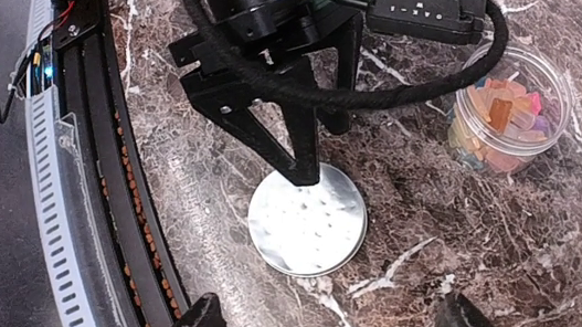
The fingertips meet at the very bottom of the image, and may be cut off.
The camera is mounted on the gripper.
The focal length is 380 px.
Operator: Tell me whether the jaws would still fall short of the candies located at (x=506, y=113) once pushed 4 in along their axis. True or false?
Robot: True.
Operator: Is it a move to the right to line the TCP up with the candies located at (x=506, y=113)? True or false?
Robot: True.
